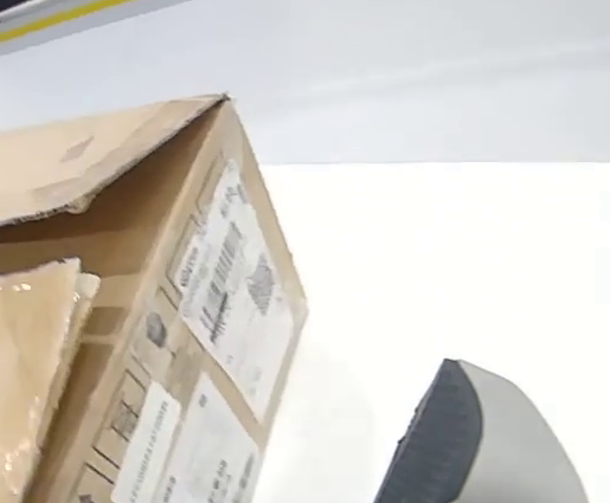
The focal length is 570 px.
depth reading for the point at <374, 414> = 33 cm
depth reading for the point at <520, 15> = 154 cm
depth reading for the point at <489, 117> = 135 cm
depth reading for the point at <351, 90> = 156 cm
depth reading for the point at <543, 6> = 154 cm
